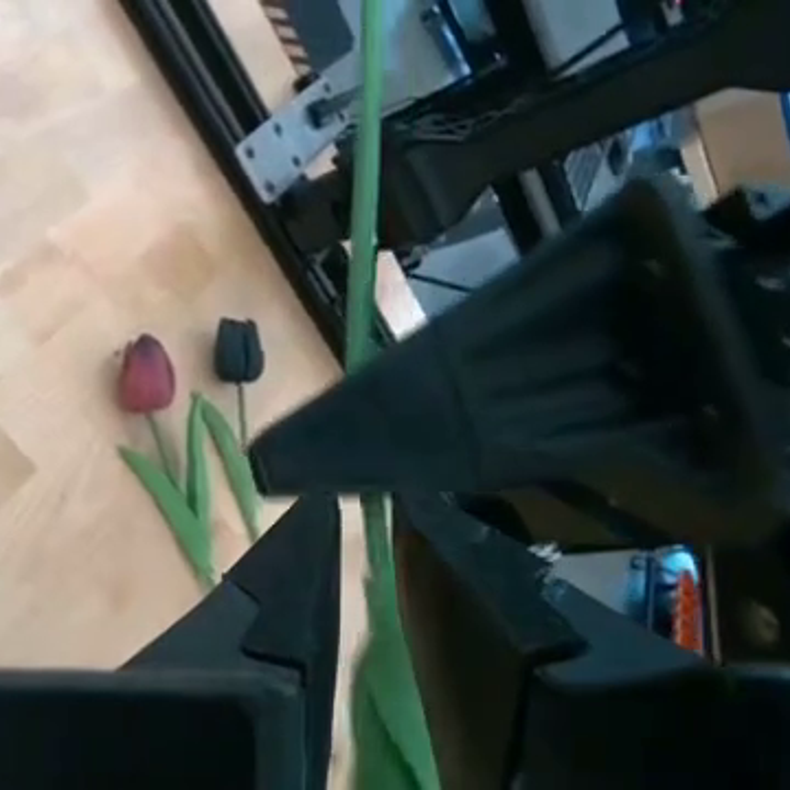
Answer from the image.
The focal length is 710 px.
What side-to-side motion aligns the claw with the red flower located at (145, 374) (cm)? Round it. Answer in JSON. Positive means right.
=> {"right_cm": -10}
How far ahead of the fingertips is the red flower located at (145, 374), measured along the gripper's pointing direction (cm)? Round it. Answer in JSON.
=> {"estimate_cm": 31}
